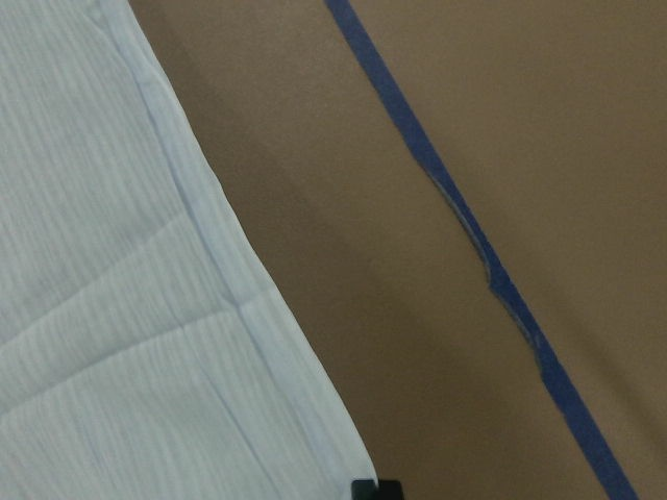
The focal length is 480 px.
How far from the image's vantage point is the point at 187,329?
0.203 metres

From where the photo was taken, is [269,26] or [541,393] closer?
[541,393]

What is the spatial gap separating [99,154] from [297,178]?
0.300 feet

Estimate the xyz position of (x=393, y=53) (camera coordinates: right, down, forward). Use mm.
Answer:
(26, -88, 218)

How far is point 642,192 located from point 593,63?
0.061 metres

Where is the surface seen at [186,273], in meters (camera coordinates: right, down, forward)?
(-0.064, 0.011, 0.206)

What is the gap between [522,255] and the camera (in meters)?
0.200

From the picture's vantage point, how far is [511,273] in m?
0.200

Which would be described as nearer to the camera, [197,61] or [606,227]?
[606,227]

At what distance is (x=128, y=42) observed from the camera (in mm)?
223

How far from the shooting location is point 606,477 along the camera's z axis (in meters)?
0.186

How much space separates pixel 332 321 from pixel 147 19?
16.7cm

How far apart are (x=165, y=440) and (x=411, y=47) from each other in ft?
0.657

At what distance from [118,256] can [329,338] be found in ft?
0.325

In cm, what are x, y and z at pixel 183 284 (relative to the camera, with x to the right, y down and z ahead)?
(-6.4, 1.6, 20.6)

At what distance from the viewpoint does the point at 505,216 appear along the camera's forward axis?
0.667 ft

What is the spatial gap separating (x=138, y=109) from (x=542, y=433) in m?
0.221

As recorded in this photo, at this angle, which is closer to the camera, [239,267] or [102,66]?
[239,267]

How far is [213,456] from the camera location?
196 millimetres

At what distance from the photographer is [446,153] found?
0.686ft

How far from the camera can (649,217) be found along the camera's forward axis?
199 mm
